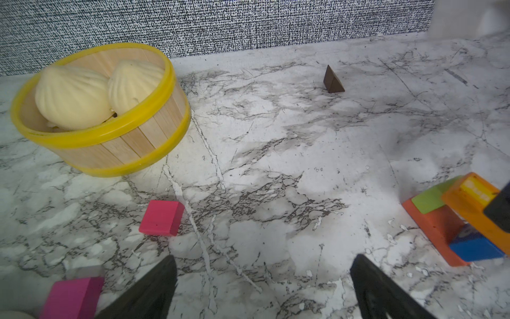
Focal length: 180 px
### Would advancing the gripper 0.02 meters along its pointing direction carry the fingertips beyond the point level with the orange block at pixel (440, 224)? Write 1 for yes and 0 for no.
0

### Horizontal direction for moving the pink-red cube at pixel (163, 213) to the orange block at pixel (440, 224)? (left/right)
right

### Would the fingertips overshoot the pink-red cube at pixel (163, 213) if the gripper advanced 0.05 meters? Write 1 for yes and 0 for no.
0

